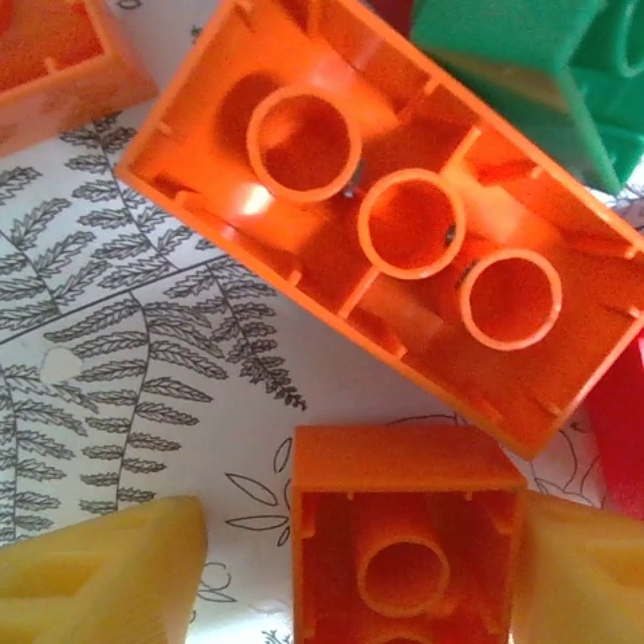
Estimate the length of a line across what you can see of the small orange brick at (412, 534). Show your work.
Real size ≈ 3.2 cm
Edges: (295, 534), (521, 534)
Size in pixels = 521 - 295 = 226 px
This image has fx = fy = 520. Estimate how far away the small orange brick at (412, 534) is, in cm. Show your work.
Depth = focal length · real size / size in pixels = 520 · 3.2 / 226 = 7.4 cm
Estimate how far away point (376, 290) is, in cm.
7.8
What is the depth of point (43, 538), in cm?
7.3
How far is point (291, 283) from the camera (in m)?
0.06
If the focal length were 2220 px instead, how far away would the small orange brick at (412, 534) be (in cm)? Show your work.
Depth = focal length · real size / size in pixels = 2220 · 3.2 / 226 = 31.4 cm
